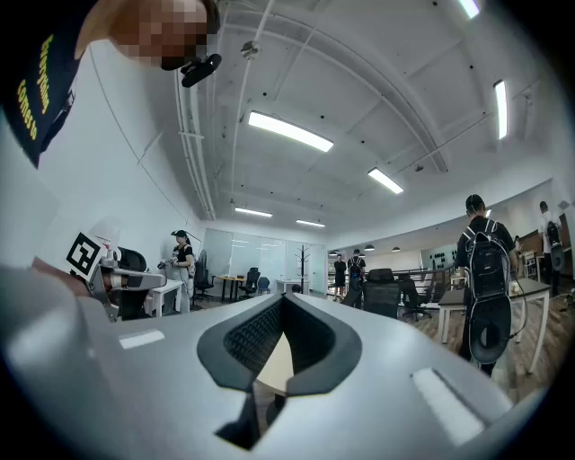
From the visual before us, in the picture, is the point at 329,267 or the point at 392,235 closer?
the point at 392,235

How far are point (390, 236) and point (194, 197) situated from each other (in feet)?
19.955

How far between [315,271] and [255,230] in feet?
10.462

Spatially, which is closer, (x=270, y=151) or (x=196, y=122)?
(x=196, y=122)

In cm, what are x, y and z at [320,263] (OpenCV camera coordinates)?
(158.5, 171.2, 603.7)

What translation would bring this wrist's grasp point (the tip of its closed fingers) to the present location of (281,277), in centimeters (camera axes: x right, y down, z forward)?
(-15.6, 190.9, 496.8)

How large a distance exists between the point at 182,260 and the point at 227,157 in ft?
8.815

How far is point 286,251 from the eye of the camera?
5.630m

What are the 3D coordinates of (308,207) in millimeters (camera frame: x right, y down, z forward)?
(922, -791, 5434)

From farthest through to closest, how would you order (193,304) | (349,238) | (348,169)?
1. (349,238)
2. (348,169)
3. (193,304)

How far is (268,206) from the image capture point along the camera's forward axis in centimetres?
546.9

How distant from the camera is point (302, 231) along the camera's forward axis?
624.1 centimetres

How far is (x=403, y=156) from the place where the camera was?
7.838ft

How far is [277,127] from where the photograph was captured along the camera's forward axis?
1.524 metres

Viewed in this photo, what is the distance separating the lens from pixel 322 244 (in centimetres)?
638.3

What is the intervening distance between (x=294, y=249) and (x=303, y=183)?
9.456 ft

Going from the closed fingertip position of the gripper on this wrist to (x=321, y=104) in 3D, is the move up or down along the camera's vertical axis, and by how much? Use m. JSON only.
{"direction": "up", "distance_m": 2.106}

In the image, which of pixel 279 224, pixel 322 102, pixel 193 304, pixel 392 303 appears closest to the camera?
pixel 392 303

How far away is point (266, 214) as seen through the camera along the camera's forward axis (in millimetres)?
4397

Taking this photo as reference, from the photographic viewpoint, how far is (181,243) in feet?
7.765

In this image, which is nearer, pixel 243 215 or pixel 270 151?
pixel 270 151

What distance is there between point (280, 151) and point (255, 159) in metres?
0.723

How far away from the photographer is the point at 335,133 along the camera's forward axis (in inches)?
91.15

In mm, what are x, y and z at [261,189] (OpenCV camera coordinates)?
(-821, -1285, 4530)

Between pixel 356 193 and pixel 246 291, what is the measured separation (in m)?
4.873

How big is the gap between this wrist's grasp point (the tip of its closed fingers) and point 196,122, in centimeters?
225.6

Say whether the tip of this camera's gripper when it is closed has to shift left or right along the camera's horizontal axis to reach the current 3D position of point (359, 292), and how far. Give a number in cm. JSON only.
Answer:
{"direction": "right", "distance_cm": 98.7}
